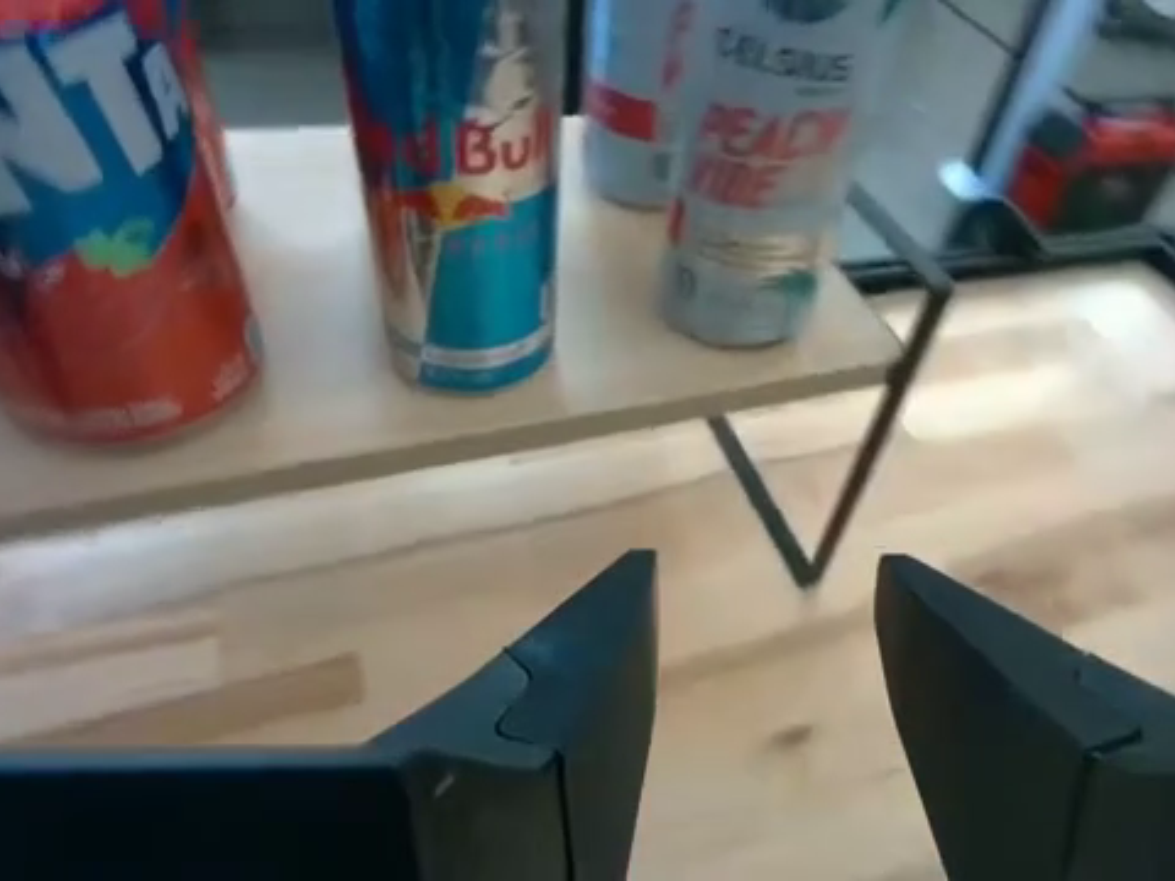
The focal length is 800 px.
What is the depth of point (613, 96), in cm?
29.8
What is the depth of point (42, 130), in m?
0.151
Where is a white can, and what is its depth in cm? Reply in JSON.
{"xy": [791, 57], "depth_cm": 19.8}
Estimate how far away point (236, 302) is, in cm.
21.1
